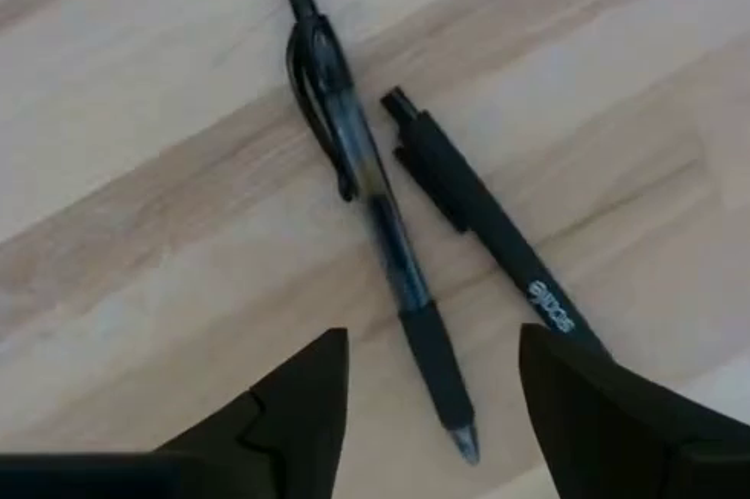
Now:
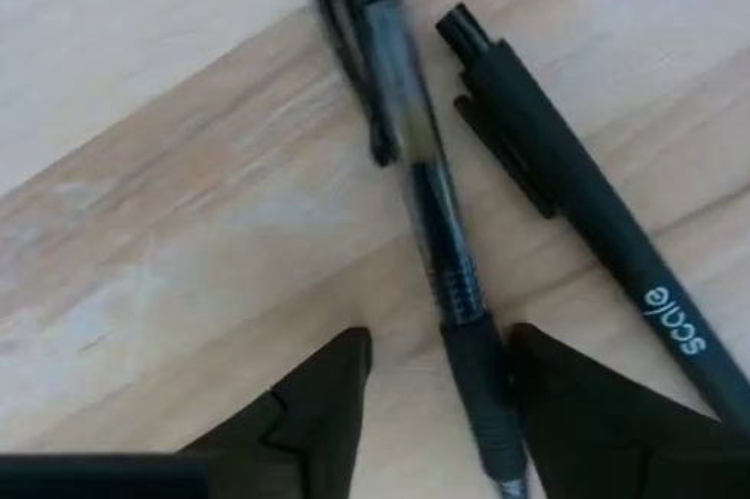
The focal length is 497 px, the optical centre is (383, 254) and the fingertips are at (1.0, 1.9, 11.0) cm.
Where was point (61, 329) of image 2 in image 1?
[90, 320]
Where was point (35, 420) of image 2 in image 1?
[62, 395]
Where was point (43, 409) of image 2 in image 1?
[69, 386]
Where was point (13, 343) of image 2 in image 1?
[48, 332]
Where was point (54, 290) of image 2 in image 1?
[85, 288]
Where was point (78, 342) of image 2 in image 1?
[104, 330]
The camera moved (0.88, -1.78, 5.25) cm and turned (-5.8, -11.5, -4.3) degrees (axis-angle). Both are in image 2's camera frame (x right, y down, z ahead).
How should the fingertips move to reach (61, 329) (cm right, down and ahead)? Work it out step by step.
In image 1: (90, 320)
Lens distortion: small
Corrected for the turn = (90, 320) rotated by (5.8, 11.5, 4.3) degrees = (211, 249)
Shift in x = 211 − 61 = 150 px
Pixels from centre = 211 − 383 = -172 px
Depth = (focal length × move right − pixels from centre × move ahead) / shift = (497 × 0.88 − (-172) × 5.25) / 150 = (437.36 − (-903)) / 150 = 1340.36 / 150 = 8.9 cm
Right of the camera = (x − centre x) × depth / focal length = (61 − 383) × 8.9 / 497 = -5.8 cm
Down from the camera = (y − centre y) × depth / focal length = (329 − 254) × 8.9 / 497 = 1.3 cm
Offset = (right, down, depth) − fingertips = (-5.8, 1.3, 8.9) − (1.0, 1.9, 11.0) = (-6.8, -0.6, -2.1) cm
If I closed now, would that point be between the fingertips? no
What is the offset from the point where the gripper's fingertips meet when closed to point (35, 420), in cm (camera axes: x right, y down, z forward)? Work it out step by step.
In image 1: (62, 395)
Lens distortion: small
Corrected for the turn = (62, 395) rotated by (5.8, 11.5, 4.3) degrees = (187, 313)
Shift in x = 187 − 35 = 152 px
Pixels from centre = 187 − 383 = -196 px
Depth = (focal length × move right − pixels from centre × move ahead) / shift = (497 × 0.88 − (-196) × 5.25) / 152 = (437.36 − (-1029)) / 152 = 1466.36 / 152 = 9.6 cm
Right of the camera = (x − centre x) × depth / focal length = (35 − 383) × 9.6 / 497 = -6.7 cm
Down from the camera = (y − centre y) × depth / focal length = (420 − 254) × 9.6 / 497 = 3.2 cm
Offset = (right, down, depth) − fingertips = (-6.7, 3.2, 9.6) − (1.0, 1.9, 11.0) = (-7.7, 1.3, -1.4) cm
If I closed now, would that point be between the fingertips? no
